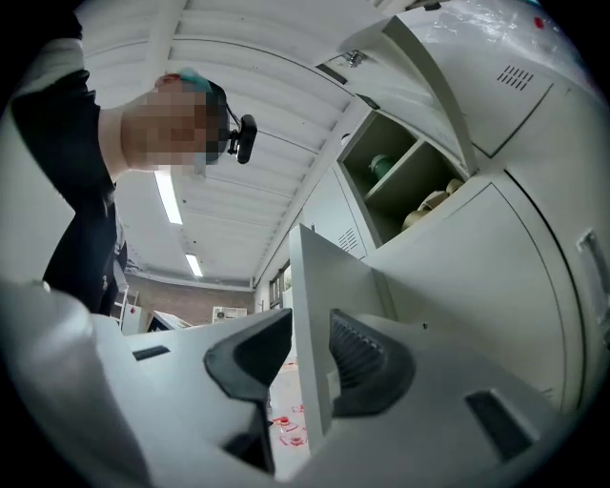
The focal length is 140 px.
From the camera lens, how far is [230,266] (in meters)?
3.638

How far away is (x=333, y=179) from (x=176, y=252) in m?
3.788

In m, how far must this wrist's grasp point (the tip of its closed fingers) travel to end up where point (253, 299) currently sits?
4.874

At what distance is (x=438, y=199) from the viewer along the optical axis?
10.09 inches

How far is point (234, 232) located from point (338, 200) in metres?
2.517

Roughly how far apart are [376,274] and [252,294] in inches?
187.30

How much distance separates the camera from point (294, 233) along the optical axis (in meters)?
0.159

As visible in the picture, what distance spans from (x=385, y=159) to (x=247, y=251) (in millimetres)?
3196

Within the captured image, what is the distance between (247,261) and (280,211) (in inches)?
77.00

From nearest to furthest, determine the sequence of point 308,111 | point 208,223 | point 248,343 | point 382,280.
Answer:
point 248,343 → point 382,280 → point 308,111 → point 208,223

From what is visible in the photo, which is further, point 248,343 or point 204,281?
point 204,281

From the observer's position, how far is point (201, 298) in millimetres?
3640

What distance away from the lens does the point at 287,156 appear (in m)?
1.543

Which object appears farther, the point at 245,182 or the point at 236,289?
the point at 236,289

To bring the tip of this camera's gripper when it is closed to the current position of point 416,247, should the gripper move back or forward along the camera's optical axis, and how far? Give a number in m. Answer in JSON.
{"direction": "forward", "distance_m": 0.131}

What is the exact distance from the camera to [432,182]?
381 millimetres

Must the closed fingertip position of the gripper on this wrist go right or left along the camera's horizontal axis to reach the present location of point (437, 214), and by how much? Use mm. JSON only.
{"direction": "right", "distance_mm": 239}

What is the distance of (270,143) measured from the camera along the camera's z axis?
1381 mm

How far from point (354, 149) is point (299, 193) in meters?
1.441

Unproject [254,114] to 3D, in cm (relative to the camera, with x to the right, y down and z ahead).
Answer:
(-52.5, -123.0, 109.6)

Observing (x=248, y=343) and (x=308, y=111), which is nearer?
(x=248, y=343)

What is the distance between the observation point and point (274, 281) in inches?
156.40

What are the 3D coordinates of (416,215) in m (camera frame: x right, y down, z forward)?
(0.241, -0.055, 0.275)

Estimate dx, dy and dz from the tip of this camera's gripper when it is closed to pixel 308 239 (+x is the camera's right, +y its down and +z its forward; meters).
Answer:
(0.007, -0.054, 0.049)

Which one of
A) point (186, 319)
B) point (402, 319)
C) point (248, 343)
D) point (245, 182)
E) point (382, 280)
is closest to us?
point (248, 343)

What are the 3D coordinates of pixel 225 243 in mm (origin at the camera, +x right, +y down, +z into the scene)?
(-1741, 64, 2770)

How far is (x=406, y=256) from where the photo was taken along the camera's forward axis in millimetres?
253
